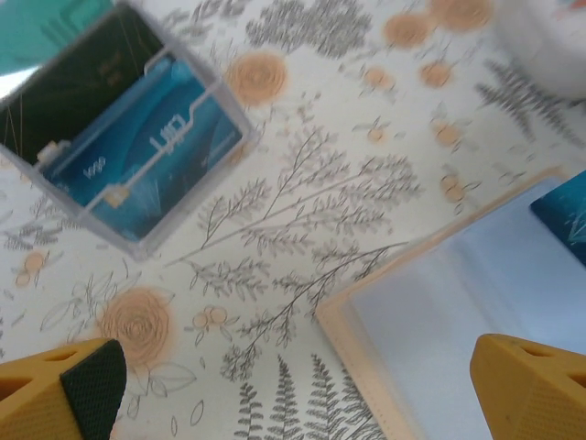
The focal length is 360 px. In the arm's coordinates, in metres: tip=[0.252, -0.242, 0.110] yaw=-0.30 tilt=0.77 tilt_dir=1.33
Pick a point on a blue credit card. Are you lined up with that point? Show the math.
Blue credit card: at (174, 110)
Where the gripper would land if lowered vertically: (309, 347)
Gap right in the image ≈ -0.067 m
Gap up in the image ≈ 0.121 m
Image right, in the arm's axes = (cos(yaw), sin(yaw)) = (cos(-0.30), sin(-0.30)) = (0.955, -0.296)
Image up, in the arm's axes = (-sin(yaw), cos(yaw)) = (0.296, 0.955)
Move = gap right × image right + gap up × image up = -0.067 × (0.955, -0.296) + 0.121 × (0.296, 0.955) = (-0.028, 0.135) m
Goal = tip + move = (0.252, -0.242) + (-0.028, 0.135) = (0.224, -0.107) m
Length of the move = √((-0.028)² + 0.135²) = 0.138 m
Lined up (within 0.02 m)? 0.138 ≥ 0.02, so no
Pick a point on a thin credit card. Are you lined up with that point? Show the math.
Thin credit card: at (70, 92)
Where the gripper would land if lowered vertically: (309, 347)
Gap right in the image ≈ -0.116 m
Gap up in the image ≈ 0.123 m
Image right, in the arm's axes = (cos(yaw), sin(yaw)) = (cos(-0.30), sin(-0.30)) = (0.955, -0.296)
Image up, in the arm's axes = (-sin(yaw), cos(yaw)) = (0.296, 0.955)
Move = gap right × image right + gap up × image up = -0.116 × (0.955, -0.296) + 0.123 × (0.296, 0.955) = (-0.074, 0.152) m
Goal = tip + move = (0.252, -0.242) + (-0.074, 0.152) = (0.178, -0.090) m
Length of the move = √((-0.074)² + 0.152²) = 0.169 m
Lined up (within 0.02 m)? 0.169 ≥ 0.02, so no
